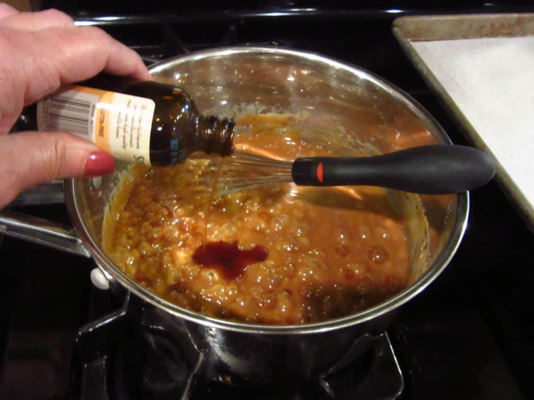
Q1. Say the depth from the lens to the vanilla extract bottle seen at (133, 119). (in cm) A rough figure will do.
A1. around 35 cm

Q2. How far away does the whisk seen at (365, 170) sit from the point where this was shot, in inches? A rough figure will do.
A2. around 15 in

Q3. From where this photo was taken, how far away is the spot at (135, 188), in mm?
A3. around 505 mm

